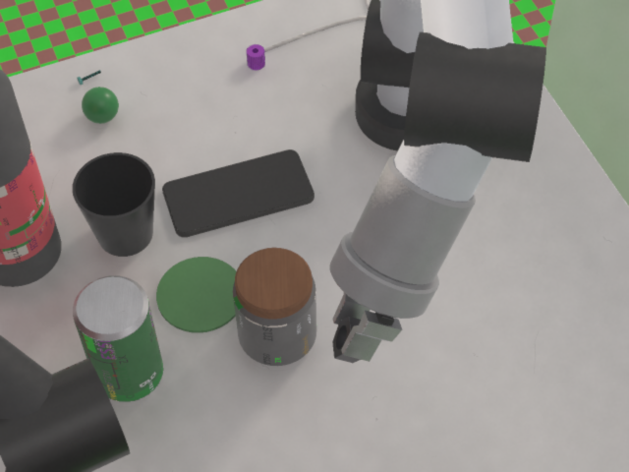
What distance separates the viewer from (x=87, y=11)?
8.515 feet

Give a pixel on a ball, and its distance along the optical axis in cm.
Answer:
(99, 104), 131.1 cm

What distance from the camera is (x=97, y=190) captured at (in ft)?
4.043

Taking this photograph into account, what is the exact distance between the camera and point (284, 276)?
1.107m

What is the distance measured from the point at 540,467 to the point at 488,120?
15.09 inches

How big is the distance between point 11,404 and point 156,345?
0.411 m

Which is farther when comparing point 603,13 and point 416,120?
point 603,13

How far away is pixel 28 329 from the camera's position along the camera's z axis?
1.194 meters

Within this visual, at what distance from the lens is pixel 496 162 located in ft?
4.279

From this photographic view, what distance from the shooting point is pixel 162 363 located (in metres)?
1.159

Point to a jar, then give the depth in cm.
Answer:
[275, 306], 108.9 cm

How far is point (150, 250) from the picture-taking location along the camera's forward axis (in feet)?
4.087

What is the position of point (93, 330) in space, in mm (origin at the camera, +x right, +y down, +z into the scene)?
(-188, 81, 1051)

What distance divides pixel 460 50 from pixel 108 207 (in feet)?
1.655

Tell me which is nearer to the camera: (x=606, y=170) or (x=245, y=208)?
(x=245, y=208)

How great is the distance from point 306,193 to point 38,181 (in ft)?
0.911

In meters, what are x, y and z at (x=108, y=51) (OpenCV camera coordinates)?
(-0.235, -0.210, 1.403)

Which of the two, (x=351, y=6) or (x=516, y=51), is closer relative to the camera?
(x=516, y=51)

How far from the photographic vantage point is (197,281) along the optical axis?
121.8 cm
